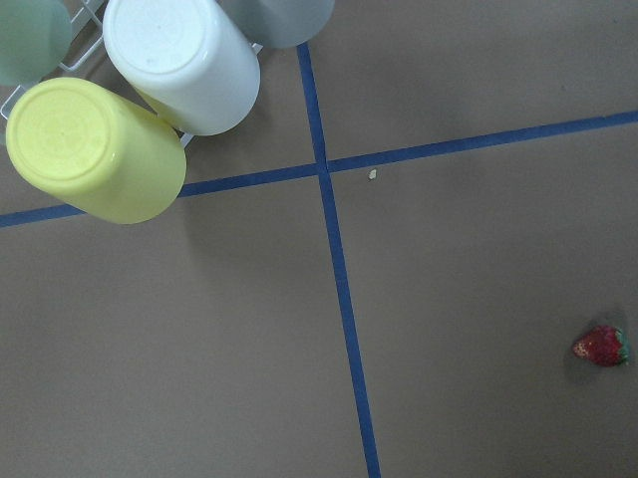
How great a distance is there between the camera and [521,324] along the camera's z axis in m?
0.374

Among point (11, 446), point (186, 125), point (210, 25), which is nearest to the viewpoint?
point (210, 25)

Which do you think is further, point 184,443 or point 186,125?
point 184,443

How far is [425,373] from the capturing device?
1.221 feet

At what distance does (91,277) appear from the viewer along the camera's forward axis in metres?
0.372

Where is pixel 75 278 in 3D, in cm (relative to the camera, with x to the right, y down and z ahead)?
(-19.6, 3.0, 37.2)

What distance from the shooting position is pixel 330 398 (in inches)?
14.62

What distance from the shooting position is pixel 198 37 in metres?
0.222

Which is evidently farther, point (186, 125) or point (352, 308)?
point (352, 308)

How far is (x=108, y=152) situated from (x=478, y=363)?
308 mm

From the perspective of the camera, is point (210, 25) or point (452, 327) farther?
point (452, 327)

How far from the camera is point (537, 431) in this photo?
37.2 centimetres

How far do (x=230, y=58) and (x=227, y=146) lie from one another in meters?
0.135

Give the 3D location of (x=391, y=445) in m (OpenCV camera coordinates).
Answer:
(0.057, 0.163, 0.371)

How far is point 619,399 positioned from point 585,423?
0.111ft

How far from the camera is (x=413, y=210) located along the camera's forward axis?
1.231 feet

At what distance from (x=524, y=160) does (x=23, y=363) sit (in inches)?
17.17

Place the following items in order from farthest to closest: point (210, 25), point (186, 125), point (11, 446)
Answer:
point (11, 446), point (186, 125), point (210, 25)

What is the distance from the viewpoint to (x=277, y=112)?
1.235 ft

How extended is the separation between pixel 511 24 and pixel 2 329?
48.2 cm

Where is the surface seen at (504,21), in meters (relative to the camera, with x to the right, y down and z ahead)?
(0.152, -0.181, 0.380)

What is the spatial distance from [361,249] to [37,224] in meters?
0.262

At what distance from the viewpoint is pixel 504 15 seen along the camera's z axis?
1.246 feet
